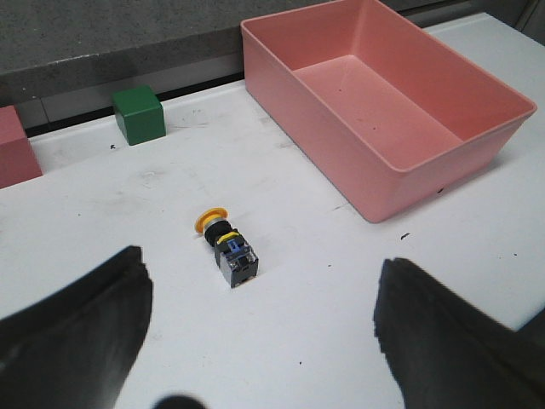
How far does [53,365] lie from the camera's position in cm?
7.0

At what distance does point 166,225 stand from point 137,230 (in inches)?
1.18

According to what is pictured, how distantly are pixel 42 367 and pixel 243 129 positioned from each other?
0.511m

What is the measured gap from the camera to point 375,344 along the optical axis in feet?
1.272

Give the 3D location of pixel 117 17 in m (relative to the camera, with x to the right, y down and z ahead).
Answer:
(-0.201, -0.218, 0.546)

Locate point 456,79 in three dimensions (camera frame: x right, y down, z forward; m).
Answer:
(0.252, -0.145, 0.577)

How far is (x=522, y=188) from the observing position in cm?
54.5

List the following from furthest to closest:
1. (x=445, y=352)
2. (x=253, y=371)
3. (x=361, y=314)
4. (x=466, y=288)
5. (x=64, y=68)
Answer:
1. (x=64, y=68)
2. (x=466, y=288)
3. (x=361, y=314)
4. (x=253, y=371)
5. (x=445, y=352)

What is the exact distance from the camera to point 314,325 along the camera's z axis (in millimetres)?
394

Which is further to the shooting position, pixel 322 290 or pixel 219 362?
pixel 322 290

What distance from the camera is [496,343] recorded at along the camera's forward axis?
0.071 metres

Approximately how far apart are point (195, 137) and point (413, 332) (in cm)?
48.5

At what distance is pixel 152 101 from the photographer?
0.512m

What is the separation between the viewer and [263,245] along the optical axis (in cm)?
45.0

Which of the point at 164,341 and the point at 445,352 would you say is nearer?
the point at 445,352

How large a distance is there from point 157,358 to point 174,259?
0.099 m

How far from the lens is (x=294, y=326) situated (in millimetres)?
391

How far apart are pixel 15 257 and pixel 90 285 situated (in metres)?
0.392

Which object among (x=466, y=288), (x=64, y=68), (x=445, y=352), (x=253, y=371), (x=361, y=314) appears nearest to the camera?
(x=445, y=352)

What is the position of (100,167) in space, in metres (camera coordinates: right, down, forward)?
(-0.206, -0.021, 0.499)

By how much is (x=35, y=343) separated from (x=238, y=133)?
50.6 centimetres

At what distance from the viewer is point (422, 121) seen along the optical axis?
0.616 metres
